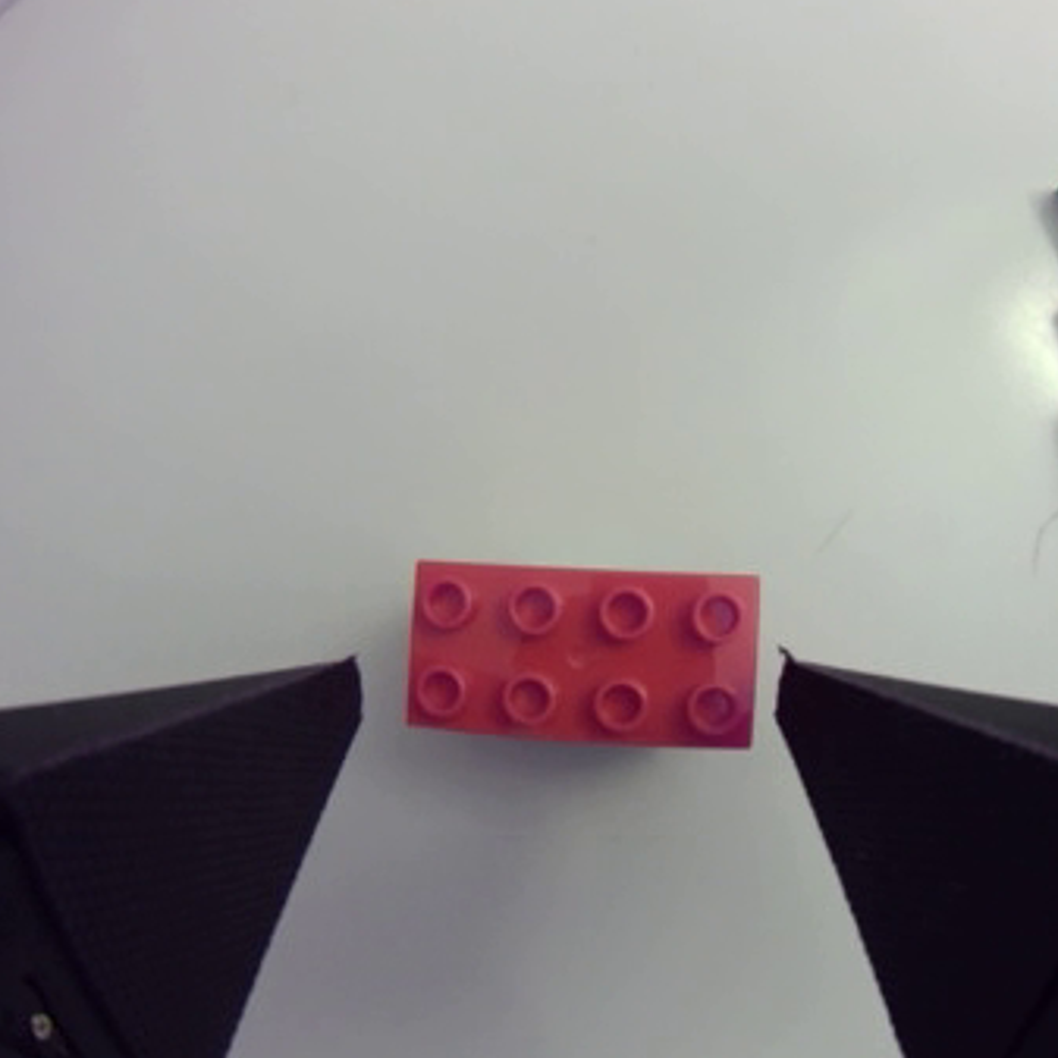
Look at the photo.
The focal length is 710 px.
[request] What's the end-to-end length of the loose red brick at (582,648) (centimetres)?
[reply] 6.3
[request] Does the loose red brick at (582,648) measure wider than 5 centimeters across? True or false?
[reply] false
